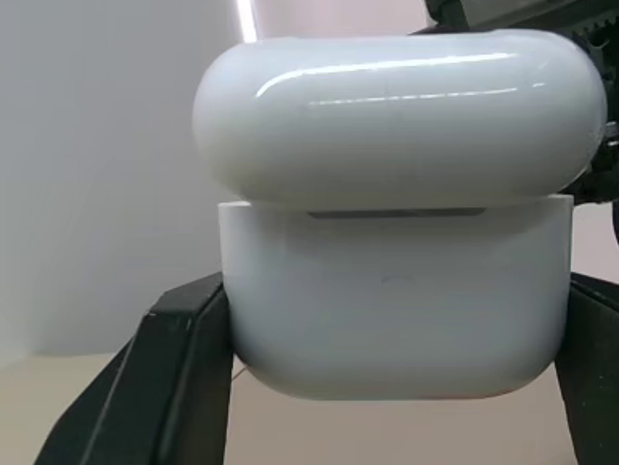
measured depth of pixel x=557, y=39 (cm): 7.3
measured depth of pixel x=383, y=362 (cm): 8.8
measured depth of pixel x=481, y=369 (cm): 8.6
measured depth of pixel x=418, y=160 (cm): 7.2
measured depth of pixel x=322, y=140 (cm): 7.2
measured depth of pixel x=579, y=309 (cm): 8.6
